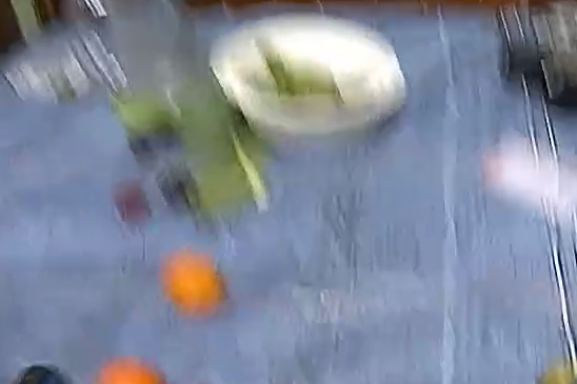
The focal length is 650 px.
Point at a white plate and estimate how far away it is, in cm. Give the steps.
Pixel: (313, 75)
Opposite edges: (217, 81), (400, 69)
Size in the image = sqrt((400 - 217)^2 + (81 - 69)^2) = 183 px
True size ≈ 15.0 cm
Distance from the camera = focal length * true size / size in the image = 650 * 15.0 / 183 = 53.3 cm
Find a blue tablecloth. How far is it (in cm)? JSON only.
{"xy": [381, 286], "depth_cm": 38.8}
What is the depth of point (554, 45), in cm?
52.0
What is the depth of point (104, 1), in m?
0.575
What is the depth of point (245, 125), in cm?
55.0
